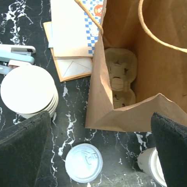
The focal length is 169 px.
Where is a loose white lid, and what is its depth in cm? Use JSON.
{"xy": [83, 163], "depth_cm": 42.6}
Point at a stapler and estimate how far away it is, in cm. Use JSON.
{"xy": [12, 52], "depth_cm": 46.1}
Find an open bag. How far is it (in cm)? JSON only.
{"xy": [151, 78], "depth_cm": 35.4}
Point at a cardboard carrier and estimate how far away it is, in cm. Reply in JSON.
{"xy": [120, 78], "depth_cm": 50.1}
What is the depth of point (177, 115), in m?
0.191
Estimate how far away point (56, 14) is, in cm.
52.7
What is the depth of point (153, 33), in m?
0.327
